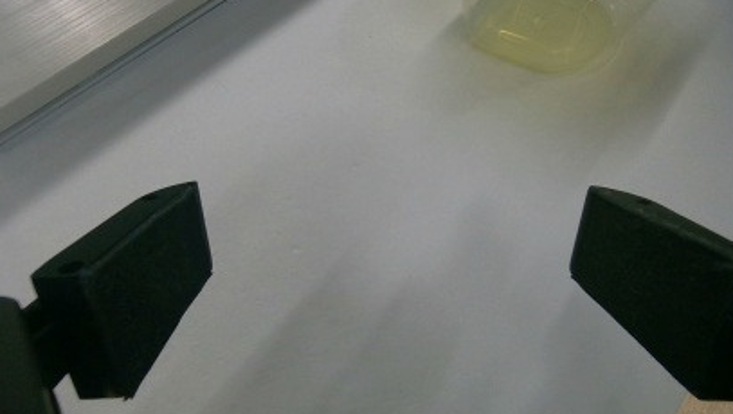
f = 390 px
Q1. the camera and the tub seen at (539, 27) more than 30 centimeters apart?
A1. No

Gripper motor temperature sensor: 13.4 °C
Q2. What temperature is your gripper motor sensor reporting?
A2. 13.4 °C

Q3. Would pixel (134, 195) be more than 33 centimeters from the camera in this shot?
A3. No

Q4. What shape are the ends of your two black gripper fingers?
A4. They are chunky, angular wedges with flat faces.

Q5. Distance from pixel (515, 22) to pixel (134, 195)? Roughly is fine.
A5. ~20 centimeters

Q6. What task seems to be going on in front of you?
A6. No clear task can be made out, as the gripper is simply open above a pale surface with nothing held.

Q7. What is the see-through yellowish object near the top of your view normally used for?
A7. Holding things

